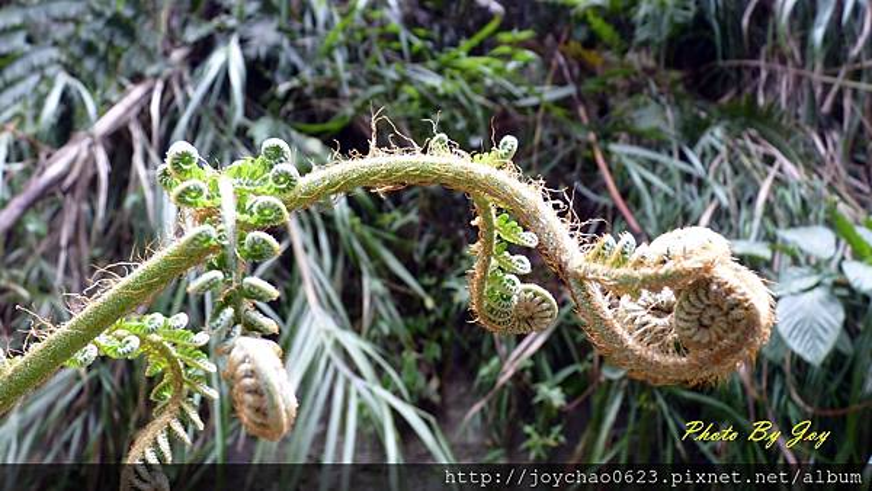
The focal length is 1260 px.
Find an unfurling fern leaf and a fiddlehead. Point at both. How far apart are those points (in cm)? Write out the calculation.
Unfurling fern leaf: pixel (505, 266), depth ≈ 53.1 cm
Fiddlehead: pixel (243, 292), depth ≈ 43.7 cm
Offset in the image plane ≈ 9.6 cm
Depth offset = 53.1 - 43.7 = 9.4 cm
Total distance = √(offset in the image plane² + depth offset²) = √(9.6² + 9.4²) = 13.4 cm
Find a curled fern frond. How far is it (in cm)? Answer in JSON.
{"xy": [677, 304], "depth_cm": 47.5}
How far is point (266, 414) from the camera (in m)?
0.410
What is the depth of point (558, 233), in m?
0.499
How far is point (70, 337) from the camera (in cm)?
46.7
